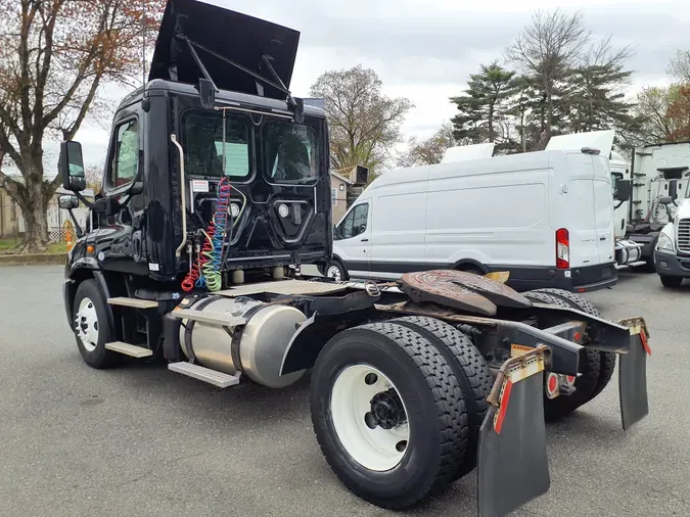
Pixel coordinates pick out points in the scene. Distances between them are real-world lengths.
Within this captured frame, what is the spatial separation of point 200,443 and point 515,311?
7.89 feet

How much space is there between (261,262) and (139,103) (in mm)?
1779

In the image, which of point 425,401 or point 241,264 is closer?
point 425,401

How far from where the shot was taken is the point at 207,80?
5020mm

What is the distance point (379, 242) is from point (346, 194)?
25.4 m

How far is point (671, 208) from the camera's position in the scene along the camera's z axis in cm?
1427

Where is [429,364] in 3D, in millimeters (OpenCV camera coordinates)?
(428, 533, 2869)

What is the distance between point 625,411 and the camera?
3.55 m

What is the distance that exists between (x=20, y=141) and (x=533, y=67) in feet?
97.9

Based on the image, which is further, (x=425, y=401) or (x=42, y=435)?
(x=42, y=435)

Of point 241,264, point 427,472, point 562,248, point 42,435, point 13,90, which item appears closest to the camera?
point 427,472

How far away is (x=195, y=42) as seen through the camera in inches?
207

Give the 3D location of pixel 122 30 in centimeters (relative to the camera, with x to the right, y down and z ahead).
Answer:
(-780, -800, 1994)

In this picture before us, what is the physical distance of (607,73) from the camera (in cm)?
3616

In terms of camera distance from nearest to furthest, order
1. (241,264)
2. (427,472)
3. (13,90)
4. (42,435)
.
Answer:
(427,472), (42,435), (241,264), (13,90)

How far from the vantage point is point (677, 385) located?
5148 mm

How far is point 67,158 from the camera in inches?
211

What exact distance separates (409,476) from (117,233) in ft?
12.4

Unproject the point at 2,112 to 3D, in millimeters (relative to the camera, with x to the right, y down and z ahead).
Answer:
(-11549, -4913, 19203)

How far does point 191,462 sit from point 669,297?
9823 millimetres

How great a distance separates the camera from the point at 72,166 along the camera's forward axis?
5379 mm

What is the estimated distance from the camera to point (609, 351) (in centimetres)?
351

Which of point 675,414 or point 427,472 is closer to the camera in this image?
point 427,472
